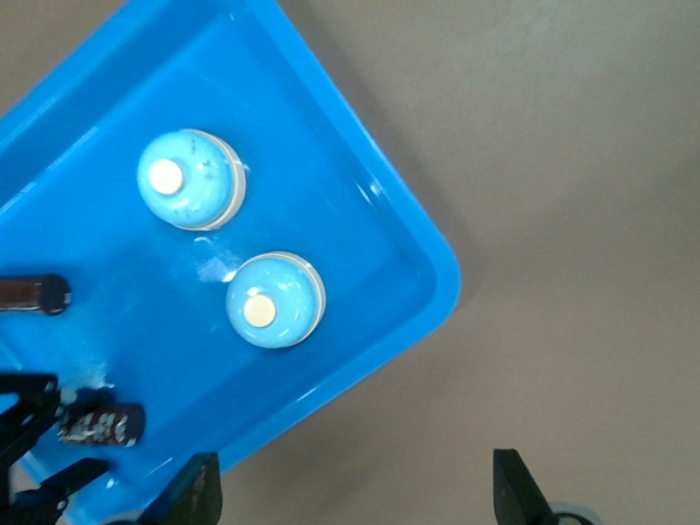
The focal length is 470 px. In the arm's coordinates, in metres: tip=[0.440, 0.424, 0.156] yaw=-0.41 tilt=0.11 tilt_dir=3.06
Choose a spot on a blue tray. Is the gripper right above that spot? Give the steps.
Blue tray: at (225, 69)
Going straight down, the gripper lands at: (389, 353)
Error right in the picture ~ -0.109 m
Error up in the picture ~ 0.183 m
Picture right, in the arm's axes = (cos(yaw), sin(yaw)) = (cos(-0.41), sin(-0.41)) = (0.917, -0.399)
Picture up, in the arm's axes = (-sin(yaw), cos(yaw)) = (0.399, 0.917)
Move = error right * picture right + error up * picture up = -0.109 * (0.917, -0.399) + 0.183 * (0.399, 0.917) = (-0.027, 0.211) m
Target = tip + move = (0.440, 0.424) + (-0.027, 0.211) = (0.413, 0.635) m
Distance to move = sqrt((-0.027)**2 + 0.211**2) = 0.213 m
Lined up (within 0.02 m)? 0.213 >= 0.02, so no
